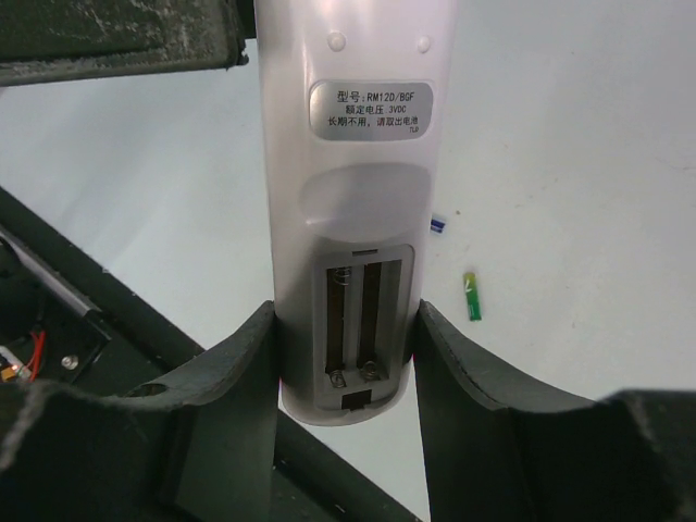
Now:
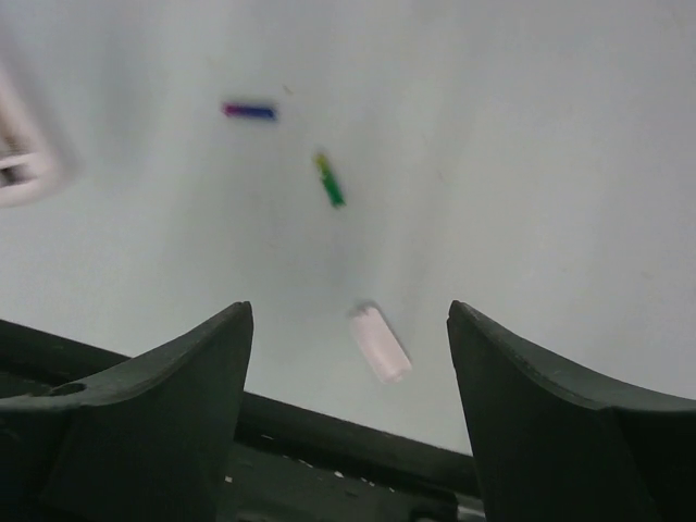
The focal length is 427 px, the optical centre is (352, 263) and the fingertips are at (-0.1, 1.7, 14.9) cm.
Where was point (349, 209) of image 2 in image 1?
[482, 323]
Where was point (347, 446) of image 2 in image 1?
out of view
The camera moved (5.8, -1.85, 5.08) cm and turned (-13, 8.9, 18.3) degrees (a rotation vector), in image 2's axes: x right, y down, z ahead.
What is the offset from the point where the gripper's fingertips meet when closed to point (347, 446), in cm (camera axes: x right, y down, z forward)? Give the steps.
Match in image 1: out of view, so can't triangulate
Depth ≈ 34.6 cm
Right of the camera = (x - centre x) * depth / focal length = (347 - 352) * 34.6 / 427 = -0.4 cm
Down from the camera = (y - centre y) * depth / focal length = (446 - 263) * 34.6 / 427 = 14.8 cm
From the fingertips = (right, down, depth) - fingertips = (-0.4, 14.8, 34.6) - (-0.1, 1.7, 14.9) = (-0.3, 13.1, 19.7) cm
Would the fingertips close on that exact spot? no
